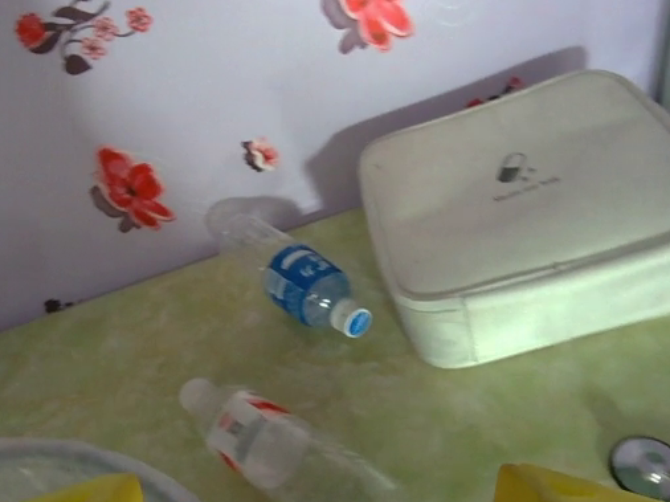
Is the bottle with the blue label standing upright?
No, it is lying on its side.
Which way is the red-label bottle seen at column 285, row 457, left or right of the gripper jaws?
left
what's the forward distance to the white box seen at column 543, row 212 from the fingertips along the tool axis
316 mm
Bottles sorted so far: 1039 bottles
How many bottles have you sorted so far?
I have sorted 1039 bottles so far.
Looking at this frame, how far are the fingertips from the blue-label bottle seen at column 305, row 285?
387 mm
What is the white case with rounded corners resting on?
A mottled green surface.
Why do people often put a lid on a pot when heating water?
A lid keeps the heat in, so the water boils sooner.
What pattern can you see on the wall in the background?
The wall has a pattern of red flowers with dark leaves.
